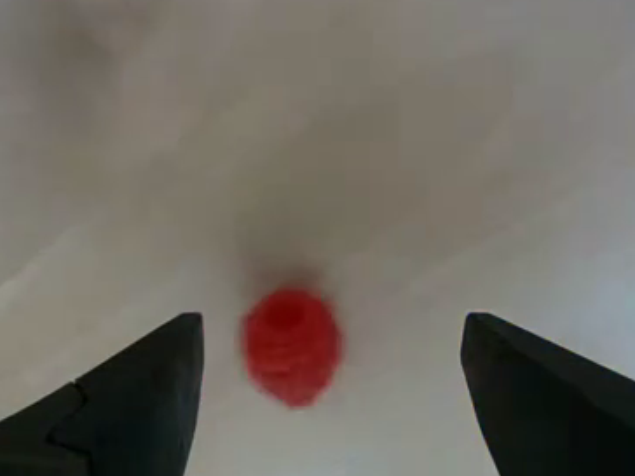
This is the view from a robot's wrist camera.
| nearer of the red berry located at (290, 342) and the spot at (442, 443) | the red berry located at (290, 342) |
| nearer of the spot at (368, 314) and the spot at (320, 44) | the spot at (320, 44) |
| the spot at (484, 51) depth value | 11.9 centimetres |
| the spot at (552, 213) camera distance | 13.3 centimetres |
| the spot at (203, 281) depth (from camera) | 13.2 centimetres |
